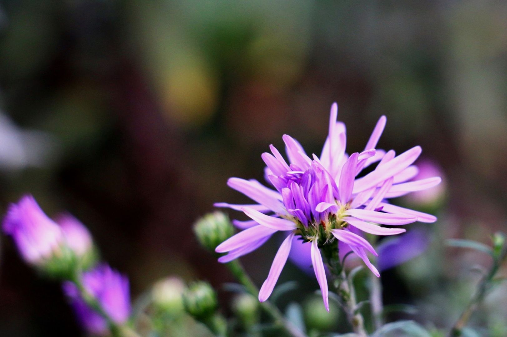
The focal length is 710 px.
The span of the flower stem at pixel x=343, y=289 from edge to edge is 0.2cm.
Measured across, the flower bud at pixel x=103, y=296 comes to 1.1cm.
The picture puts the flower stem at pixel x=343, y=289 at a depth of 9.2cm.
